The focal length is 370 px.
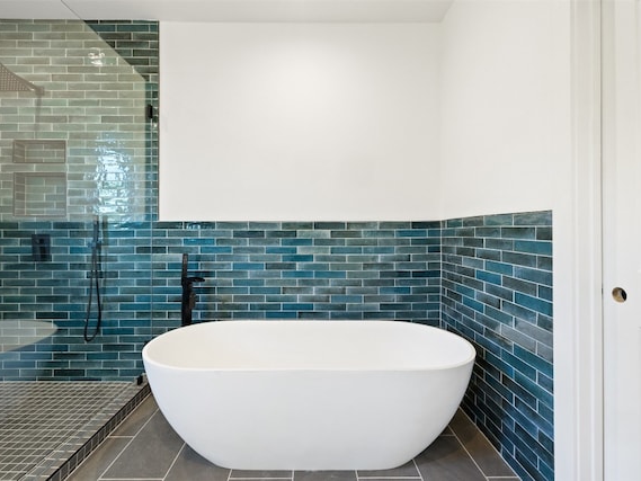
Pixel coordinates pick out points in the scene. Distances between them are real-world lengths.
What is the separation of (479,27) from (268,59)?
1425 millimetres

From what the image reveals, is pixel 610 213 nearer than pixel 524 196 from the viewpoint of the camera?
Yes

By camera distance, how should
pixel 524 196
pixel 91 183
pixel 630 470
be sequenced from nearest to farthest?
pixel 630 470
pixel 524 196
pixel 91 183

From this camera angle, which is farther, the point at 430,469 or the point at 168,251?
the point at 168,251

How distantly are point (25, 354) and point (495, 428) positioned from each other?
8.23ft

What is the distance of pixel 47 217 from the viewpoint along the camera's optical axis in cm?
204

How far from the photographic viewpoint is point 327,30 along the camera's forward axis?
2.72 metres

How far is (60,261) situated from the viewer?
6.96 feet

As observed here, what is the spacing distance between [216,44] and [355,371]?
97.7 inches

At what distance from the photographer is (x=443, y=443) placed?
6.57ft

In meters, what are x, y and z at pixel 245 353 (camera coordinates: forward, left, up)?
(2.49, 0.51, -0.76)

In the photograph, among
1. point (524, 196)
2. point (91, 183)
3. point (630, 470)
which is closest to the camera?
point (630, 470)

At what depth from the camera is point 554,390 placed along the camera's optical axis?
147 centimetres

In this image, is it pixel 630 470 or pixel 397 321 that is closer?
pixel 630 470

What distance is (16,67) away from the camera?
186 cm

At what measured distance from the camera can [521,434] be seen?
5.62 feet

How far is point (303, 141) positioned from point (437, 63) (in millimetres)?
1152

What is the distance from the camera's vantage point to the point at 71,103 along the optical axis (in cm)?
220

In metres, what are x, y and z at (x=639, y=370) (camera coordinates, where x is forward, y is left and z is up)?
(1.26, -1.06, -0.43)

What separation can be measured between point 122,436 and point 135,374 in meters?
0.58

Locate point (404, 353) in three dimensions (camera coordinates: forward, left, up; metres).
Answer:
(2.47, -0.56, -0.75)

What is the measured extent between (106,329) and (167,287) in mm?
471

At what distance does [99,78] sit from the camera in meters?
2.42
